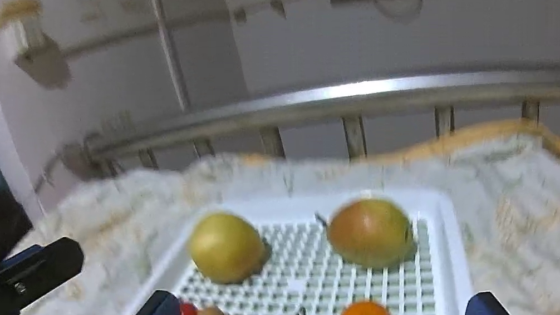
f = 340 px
Which image half, left or right, should the arm drop a lid in so it is on the other side from the part of the white slotted tray at (451,275)?
A) left B) right
A
Sorting the image centre and the mango by x descending, which comes first, the object or the centre?
A) the centre B) the object
B
If a tape measure were stretched from the mango to the yellow apple, which way would it unroll in the image, left or right?
A) left B) right
A
